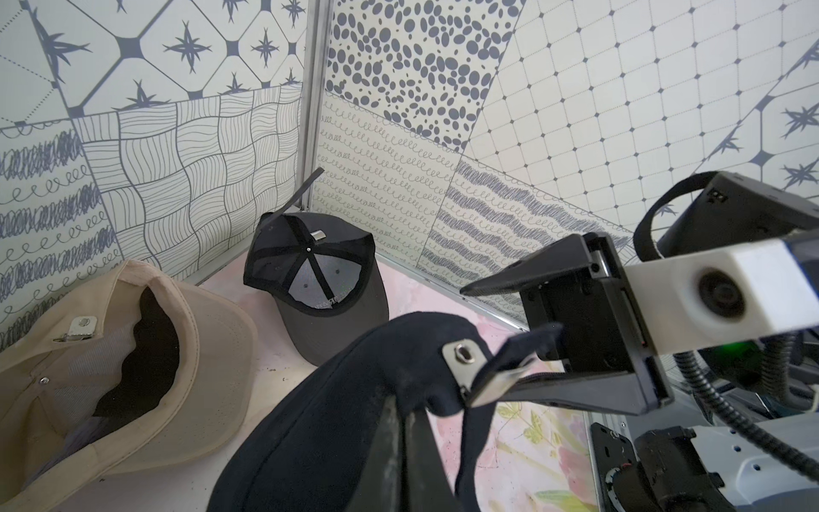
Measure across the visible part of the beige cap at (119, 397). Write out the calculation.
Real size ≈ 18.0 cm
Edge pixels: (80, 285), (145, 469)
Size in the image = √((145 - 80)² + (469 - 285)²) = 195 px
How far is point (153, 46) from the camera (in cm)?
32.2
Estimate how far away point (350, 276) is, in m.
0.56
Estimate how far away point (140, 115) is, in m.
0.34
